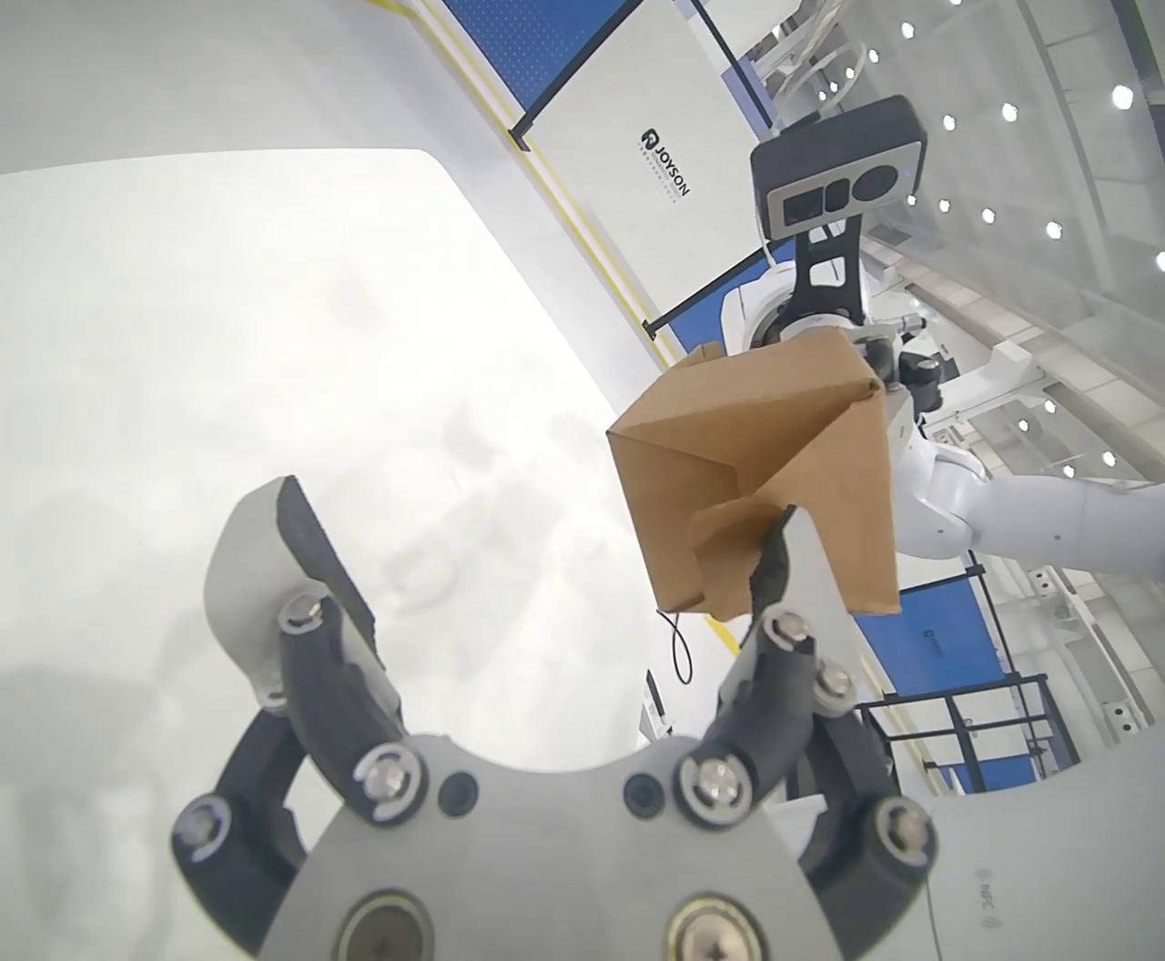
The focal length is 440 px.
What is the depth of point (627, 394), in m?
2.35
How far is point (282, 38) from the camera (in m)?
1.33
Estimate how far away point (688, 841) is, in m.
0.05
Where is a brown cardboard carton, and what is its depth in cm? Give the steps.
Position in the image: (725, 441)
Edge pixels: (624, 491), (890, 468)
Span in pixels = √((890 - 624)² + (491 - 468)²) = 267 px
Actual span ≈ 8.1 cm
Depth = focal length × actual span / span in pixels = 440 × 8.1 / 267 = 13.3 cm
